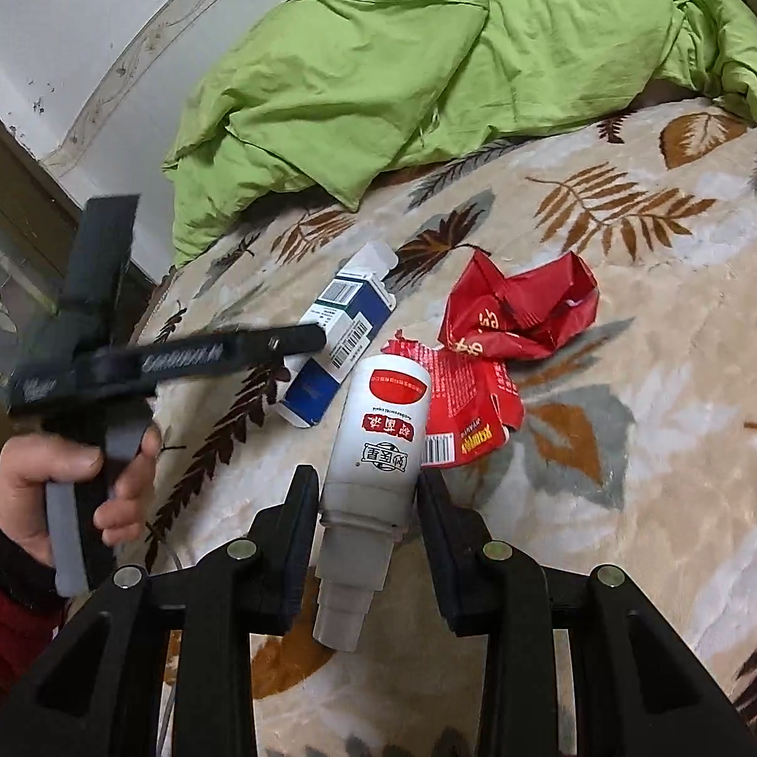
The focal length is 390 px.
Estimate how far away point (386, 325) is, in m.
0.281
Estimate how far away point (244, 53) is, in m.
0.406
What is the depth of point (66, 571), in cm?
13.8
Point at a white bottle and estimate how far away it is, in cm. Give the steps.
Location: (381, 436)
Opposite edges: (322, 493), (411, 511)
Apparent span = sqrt((411 - 322)^2 + (511 - 493)^2) = 91 px
Physical span: about 2.8 cm
Distance from the camera = focal length * physical span / apparent span = 390 * 2.8 / 91 = 12.0 cm
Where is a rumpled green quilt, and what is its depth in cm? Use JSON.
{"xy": [466, 68], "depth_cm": 35.2}
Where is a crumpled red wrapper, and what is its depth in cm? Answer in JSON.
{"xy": [522, 305], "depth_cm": 18.1}
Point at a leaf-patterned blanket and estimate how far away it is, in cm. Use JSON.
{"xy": [653, 443], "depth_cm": 13.6}
